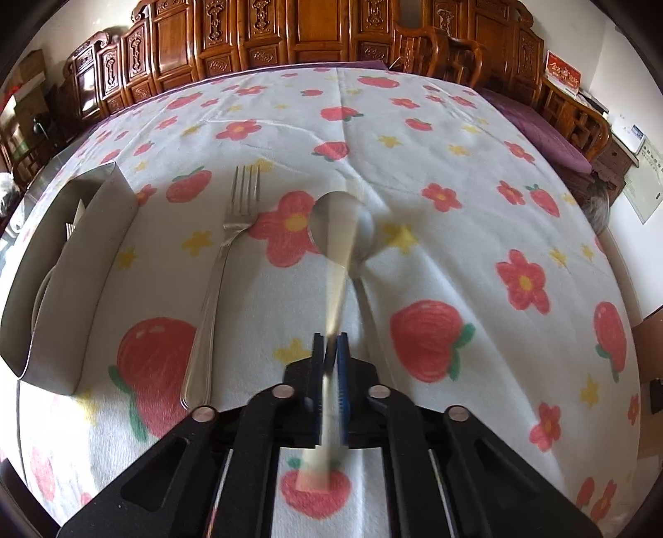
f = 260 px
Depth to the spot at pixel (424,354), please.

13.1 cm

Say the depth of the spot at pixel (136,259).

16.3 cm

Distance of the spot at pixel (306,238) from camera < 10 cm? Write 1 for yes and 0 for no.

0

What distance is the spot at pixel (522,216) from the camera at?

18.8 cm

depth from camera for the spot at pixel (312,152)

22.1 cm

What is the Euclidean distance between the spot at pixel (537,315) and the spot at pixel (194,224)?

27.0 cm

